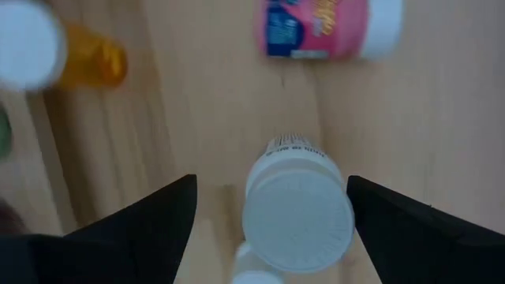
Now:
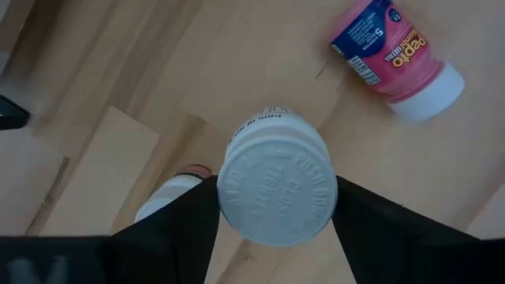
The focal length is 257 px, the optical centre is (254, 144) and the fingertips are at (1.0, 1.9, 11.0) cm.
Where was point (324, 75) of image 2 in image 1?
[287, 78]
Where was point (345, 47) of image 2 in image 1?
[280, 52]
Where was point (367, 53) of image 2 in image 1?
[297, 43]
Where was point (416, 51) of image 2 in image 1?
[335, 10]
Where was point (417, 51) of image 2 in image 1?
[335, 9]
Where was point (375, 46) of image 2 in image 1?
[297, 33]
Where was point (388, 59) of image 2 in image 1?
[318, 33]
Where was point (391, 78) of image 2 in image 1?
[334, 43]
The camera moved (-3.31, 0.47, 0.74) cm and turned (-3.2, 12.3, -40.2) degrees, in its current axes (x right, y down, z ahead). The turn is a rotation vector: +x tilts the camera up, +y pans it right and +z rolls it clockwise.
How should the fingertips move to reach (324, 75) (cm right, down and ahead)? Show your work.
Match in image 1: (287, 78)
Lens distortion: small
Without the rotation = (287, 78) rotated by (3.2, -12.3, 40.2) degrees = (275, 84)
Shift in x = 275 - 324 = -49 px
Pixels from centre = 275 - 254 = 21 px
Depth = (focal length * move right - pixels from centre * move ahead) / shift = (257 * (-3.31) - 21 * 0.74) / (-49) = (-850.67 - 15.54) / (-49) = -866.21 / (-49) = 17.7 cm
Right of the camera = (x - centre x) * depth / focal length = (324 - 254) * 17.7 / 257 = 4.8 cm
Down from the camera = (y - centre y) * depth / focal length = (75 - 144) * 17.7 / 257 = -4.8 cm
From the fingertips = (right, down, depth) - fingertips = (4.8, -4.8, 17.7) - (1.0, 1.9, 11.0) = (3.8, -6.7, 6.7) cm
If I closed now, would that point be between the fingertips? no
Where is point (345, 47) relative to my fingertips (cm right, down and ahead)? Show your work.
Match in image 1: (280, 52)
Lens distortion: small
Without the rotation = (280, 52) rotated by (3.2, -12.3, 40.2) degrees = (287, 59)
Shift in x = 287 - 345 = -58 px
Pixels from centre = 287 - 254 = 33 px
Depth = (focal length * move right - pixels from centre * move ahead) / shift = (257 * (-3.31) - 33 * 0.74) / (-58) = (-850.67 - 24.42) / (-58) = -875.09 / (-58) = 15.1 cm
Right of the camera = (x - centre x) * depth / focal length = (345 - 254) * 15.1 / 257 = 5.3 cm
Down from the camera = (y - centre y) * depth / focal length = (47 - 144) * 15.1 / 257 = -5.7 cm
From the fingertips = (right, down, depth) - fingertips = (5.3, -5.7, 15.1) - (1.0, 1.9, 11.0) = (4.3, -7.6, 4.1) cm
If I closed now, would that point be between the fingertips? no
